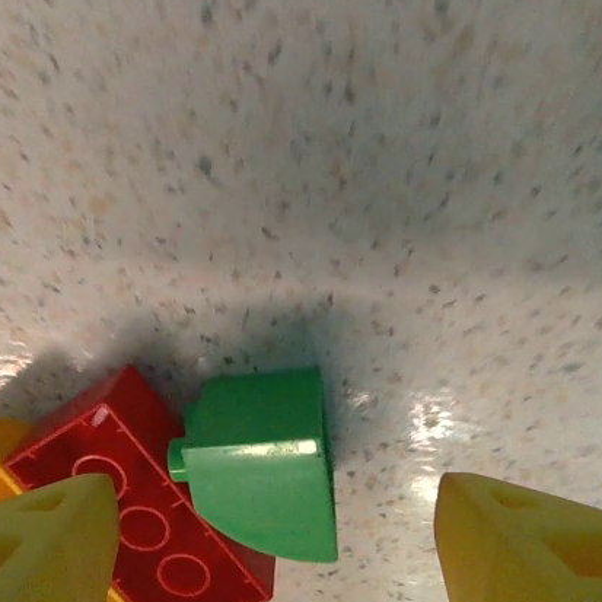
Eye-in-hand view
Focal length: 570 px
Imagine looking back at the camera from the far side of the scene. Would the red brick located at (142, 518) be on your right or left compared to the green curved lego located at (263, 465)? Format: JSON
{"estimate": "right"}
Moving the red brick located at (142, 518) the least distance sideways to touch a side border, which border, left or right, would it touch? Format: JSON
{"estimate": "left"}
